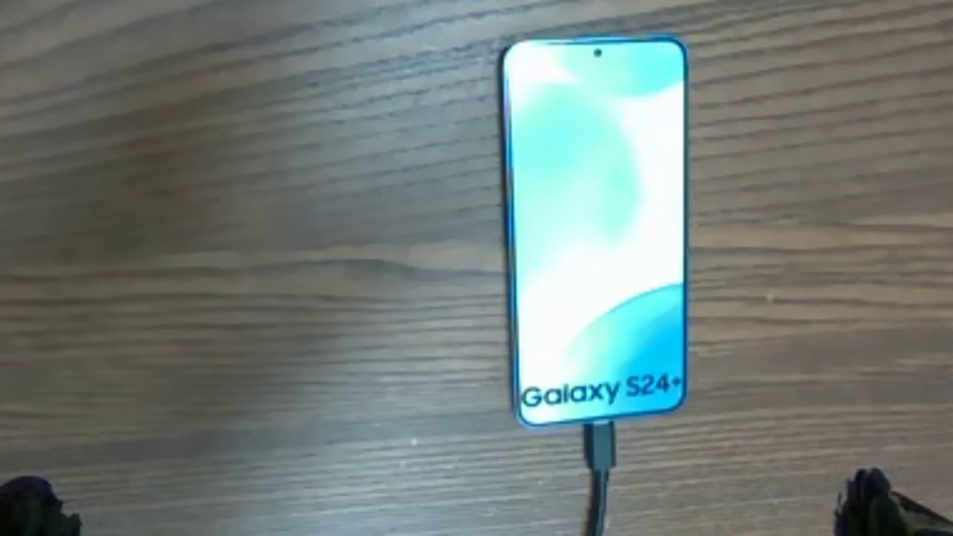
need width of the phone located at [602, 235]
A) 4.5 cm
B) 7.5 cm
B)
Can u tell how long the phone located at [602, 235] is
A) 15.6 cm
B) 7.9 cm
A)
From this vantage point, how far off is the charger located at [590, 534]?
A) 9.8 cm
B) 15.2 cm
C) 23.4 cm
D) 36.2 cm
D)
